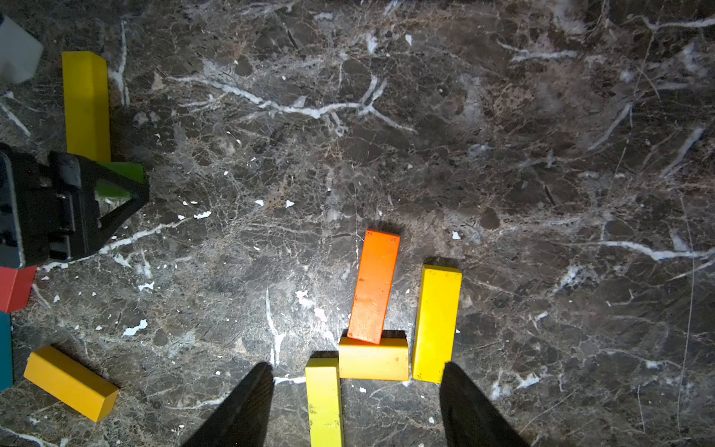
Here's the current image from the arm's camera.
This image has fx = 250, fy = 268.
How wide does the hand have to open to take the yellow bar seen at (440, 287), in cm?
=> About 3.1 cm, judging by the image.
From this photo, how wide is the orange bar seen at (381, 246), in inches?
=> Just about 1.1 in.
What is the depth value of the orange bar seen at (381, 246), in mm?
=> 208 mm from the camera.
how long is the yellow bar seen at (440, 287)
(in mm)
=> Looks like 92 mm.
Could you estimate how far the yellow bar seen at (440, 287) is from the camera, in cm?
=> Roughly 20.6 cm.
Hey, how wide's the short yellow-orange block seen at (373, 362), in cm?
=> I'd say 2.9 cm.
